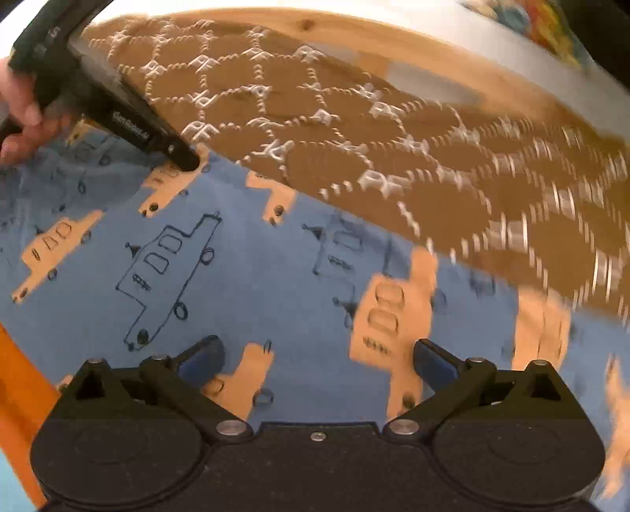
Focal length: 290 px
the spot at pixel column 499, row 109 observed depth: 0.319 metres
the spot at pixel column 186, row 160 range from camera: 0.206 metres
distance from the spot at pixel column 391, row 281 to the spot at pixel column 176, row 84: 0.366 metres
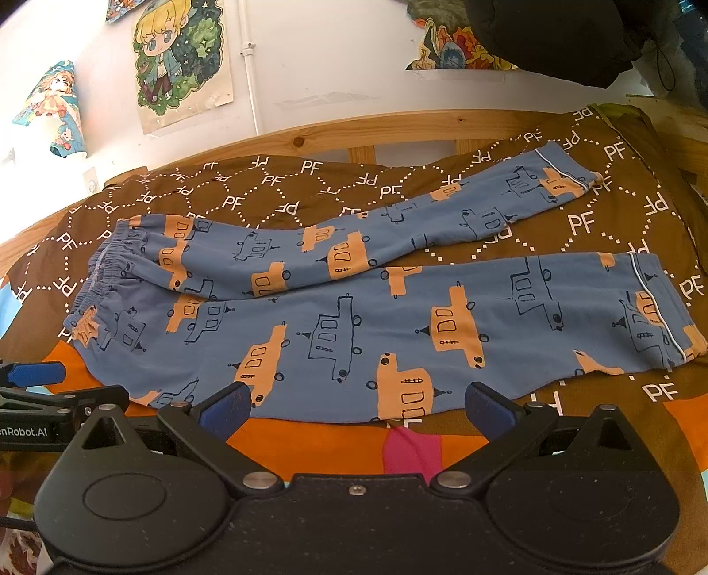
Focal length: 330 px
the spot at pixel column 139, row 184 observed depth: 0.481 metres
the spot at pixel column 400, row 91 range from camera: 0.532 metres
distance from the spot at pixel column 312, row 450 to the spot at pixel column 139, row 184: 0.554 metres
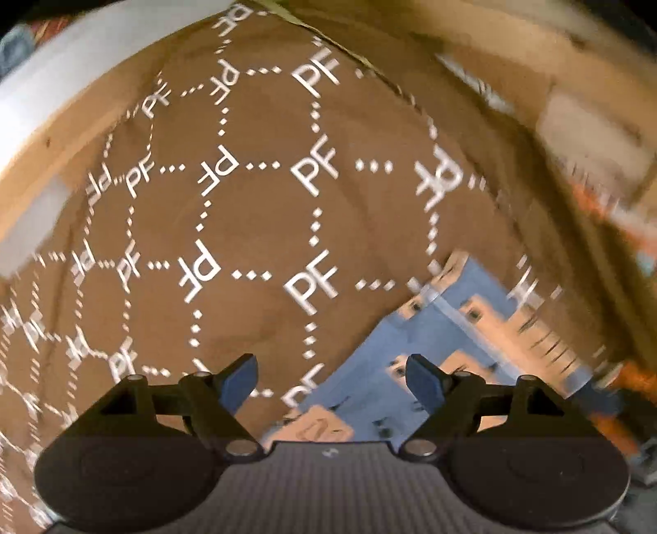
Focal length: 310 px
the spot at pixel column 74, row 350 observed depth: 0.177 metres
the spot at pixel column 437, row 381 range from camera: 0.102 metres
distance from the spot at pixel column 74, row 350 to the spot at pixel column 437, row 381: 0.259 metres
